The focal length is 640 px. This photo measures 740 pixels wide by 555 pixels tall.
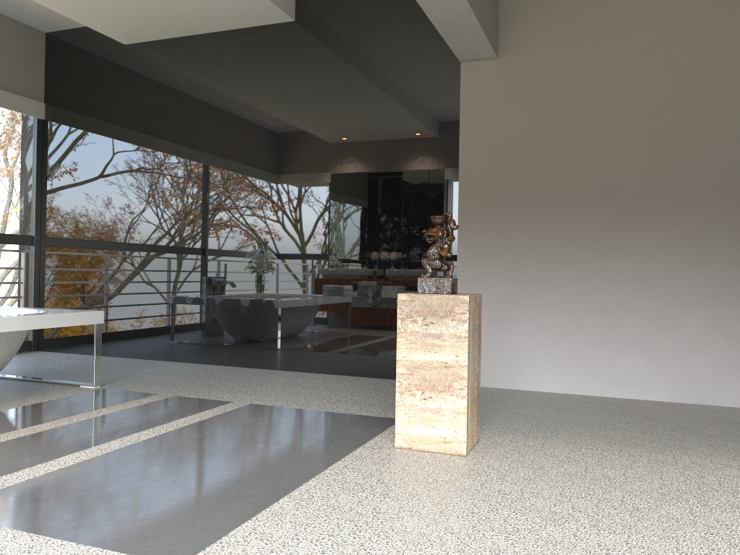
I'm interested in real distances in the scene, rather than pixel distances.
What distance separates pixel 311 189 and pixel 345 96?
76cm

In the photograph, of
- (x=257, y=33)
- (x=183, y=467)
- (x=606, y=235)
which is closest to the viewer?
(x=183, y=467)

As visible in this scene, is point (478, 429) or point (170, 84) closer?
point (478, 429)

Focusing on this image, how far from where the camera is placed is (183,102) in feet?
17.9

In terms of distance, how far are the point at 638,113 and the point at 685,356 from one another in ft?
5.24

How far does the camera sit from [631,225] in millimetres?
4189

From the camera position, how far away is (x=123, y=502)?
2.15 m

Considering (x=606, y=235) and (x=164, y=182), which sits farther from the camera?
(x=164, y=182)

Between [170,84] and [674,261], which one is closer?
[674,261]

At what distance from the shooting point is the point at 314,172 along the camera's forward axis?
5016mm

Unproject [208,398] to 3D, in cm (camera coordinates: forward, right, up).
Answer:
(393, -99, -78)

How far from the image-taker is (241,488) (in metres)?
2.30

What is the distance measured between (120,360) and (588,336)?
150 inches

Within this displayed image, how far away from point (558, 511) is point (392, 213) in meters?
2.95

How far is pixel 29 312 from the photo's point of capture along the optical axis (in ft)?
14.0

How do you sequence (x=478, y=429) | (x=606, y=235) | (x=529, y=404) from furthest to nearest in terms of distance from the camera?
(x=606, y=235) > (x=529, y=404) > (x=478, y=429)

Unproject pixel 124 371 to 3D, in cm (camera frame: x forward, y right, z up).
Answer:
(490, -188, -77)

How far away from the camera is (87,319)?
412 centimetres

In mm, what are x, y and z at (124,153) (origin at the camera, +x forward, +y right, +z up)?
(5689, -2178, 1043)

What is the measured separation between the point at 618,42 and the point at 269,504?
3667 mm

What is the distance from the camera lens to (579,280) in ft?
14.1

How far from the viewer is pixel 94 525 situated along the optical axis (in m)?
1.95

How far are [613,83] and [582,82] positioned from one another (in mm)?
198
